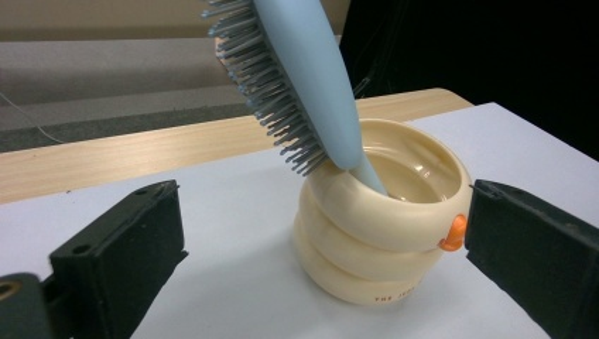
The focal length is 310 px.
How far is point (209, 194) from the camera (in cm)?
27.7
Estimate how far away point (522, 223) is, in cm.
7.5
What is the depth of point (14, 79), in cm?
154.1
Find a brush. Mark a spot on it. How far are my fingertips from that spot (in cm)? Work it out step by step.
Where the fingertips would meet: pixel (325, 190), depth: about 11.4 cm
Brush: pixel (277, 47), depth: about 11.3 cm
Ahead = object depth - fingertip depth = 11.3 - 11.4 = -0.1 cm
Right of the fingertips: about -1.8 cm
Down from the fingertips: about -5.3 cm
Straight-line distance = sqrt(ahead^2 + right^2 + down^2) = sqrt((-0.1)^2 + (-1.8)^2 + (-5.3)^2) = 5.6 cm
